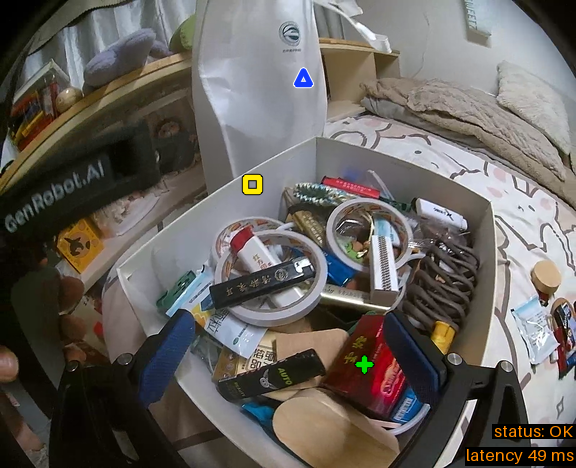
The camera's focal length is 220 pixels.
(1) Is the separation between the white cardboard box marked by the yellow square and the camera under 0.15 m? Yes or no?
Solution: no
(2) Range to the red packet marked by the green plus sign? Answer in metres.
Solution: 0.112
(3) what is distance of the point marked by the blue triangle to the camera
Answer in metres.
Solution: 0.281
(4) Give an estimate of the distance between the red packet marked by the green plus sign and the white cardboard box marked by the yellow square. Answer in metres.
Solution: 0.210
